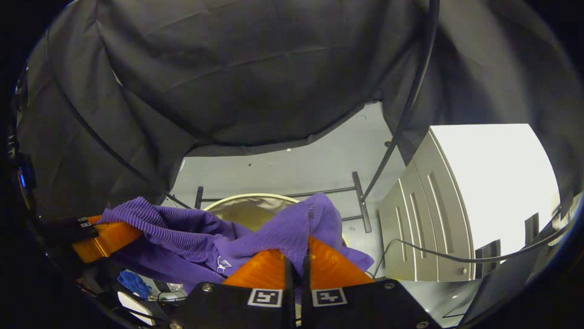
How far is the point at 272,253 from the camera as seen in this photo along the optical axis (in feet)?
0.382

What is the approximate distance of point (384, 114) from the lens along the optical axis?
1.031 meters

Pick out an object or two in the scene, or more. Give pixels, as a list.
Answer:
- white cabinet (472,192)

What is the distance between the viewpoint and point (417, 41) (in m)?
0.660

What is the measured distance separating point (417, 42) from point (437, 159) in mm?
867

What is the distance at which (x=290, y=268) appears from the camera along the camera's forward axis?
3.89 inches

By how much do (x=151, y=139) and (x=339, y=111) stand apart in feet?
3.420

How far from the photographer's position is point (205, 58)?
0.660m

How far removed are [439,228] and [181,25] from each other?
1137 millimetres

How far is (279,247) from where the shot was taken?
0.394 feet

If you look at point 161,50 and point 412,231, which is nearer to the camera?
point 412,231

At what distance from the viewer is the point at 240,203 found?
1.459ft

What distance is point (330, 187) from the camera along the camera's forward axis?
2.758ft

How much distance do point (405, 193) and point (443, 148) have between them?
22.1cm

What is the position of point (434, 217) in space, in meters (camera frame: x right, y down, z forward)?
(0.294, 0.135, 0.315)

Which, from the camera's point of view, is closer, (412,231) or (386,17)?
(412,231)

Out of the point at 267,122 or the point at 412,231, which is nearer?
the point at 412,231

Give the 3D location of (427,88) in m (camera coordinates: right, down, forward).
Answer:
(0.691, -0.425, 0.747)
